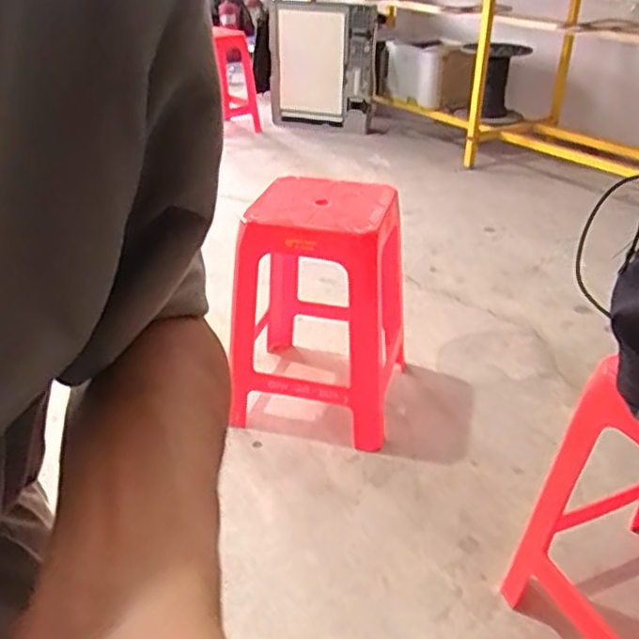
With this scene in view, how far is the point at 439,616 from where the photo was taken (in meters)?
1.030

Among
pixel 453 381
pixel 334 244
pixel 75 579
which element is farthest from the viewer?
pixel 453 381

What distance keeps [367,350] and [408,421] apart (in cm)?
23.6

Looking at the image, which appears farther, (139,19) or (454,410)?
(454,410)

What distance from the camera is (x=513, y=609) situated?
101.8 centimetres

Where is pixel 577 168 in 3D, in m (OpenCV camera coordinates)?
(1.029, -0.602, 2.680)

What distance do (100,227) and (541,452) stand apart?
123.8 centimetres

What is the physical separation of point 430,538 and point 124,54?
1.066 m

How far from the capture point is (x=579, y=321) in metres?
1.716

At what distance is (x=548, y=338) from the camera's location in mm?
1725

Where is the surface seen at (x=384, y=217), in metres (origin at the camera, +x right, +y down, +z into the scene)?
(0.123, -0.192, 1.263)

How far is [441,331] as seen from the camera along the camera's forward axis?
5.656 ft

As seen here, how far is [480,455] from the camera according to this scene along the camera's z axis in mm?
1318

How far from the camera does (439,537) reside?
114.2 cm

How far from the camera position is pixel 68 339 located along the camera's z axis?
247 millimetres

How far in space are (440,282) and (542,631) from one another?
1.163 metres

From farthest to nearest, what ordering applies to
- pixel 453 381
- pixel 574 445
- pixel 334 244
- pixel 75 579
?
pixel 453 381, pixel 334 244, pixel 574 445, pixel 75 579

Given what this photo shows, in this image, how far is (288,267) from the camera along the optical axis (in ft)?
4.990

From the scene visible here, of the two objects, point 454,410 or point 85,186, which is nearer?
point 85,186

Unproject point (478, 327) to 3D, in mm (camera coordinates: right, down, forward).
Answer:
(413, 21, 1744)

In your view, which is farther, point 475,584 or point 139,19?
point 475,584

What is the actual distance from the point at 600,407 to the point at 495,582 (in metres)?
0.407

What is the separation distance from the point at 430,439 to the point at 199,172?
3.884 feet
